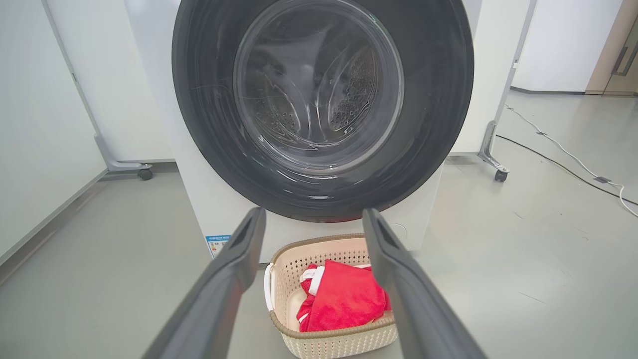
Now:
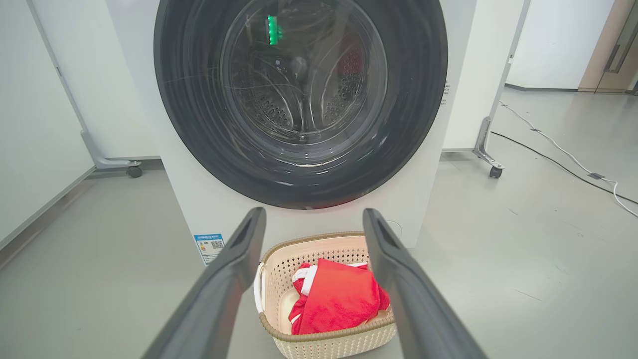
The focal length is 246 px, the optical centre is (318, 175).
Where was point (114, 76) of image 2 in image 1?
[127, 81]
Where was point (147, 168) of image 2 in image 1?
[158, 171]
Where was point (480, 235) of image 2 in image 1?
[485, 238]
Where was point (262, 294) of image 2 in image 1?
[272, 293]
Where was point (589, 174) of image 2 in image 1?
[595, 178]
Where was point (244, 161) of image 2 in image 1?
[255, 165]
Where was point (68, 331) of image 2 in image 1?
[84, 328]
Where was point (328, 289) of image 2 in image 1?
[335, 290]
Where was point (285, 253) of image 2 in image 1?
[293, 254]
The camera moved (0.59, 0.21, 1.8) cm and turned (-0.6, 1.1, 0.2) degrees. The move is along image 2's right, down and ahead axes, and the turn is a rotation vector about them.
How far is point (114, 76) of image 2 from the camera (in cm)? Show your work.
In image 1: (127, 81)
Lens distortion: too large to triangulate
Estimated depth ≈ 86.9 cm
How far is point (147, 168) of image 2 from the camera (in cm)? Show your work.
In image 1: (158, 171)
Lens distortion: small
With the camera's turn undone = (158, 171) rotated by (0.6, -1.1, -0.2) degrees = (151, 169)
Shift in x = 151 − 147 = 4 px, too small to triangulate
Estimated depth ≈ 113.4 cm
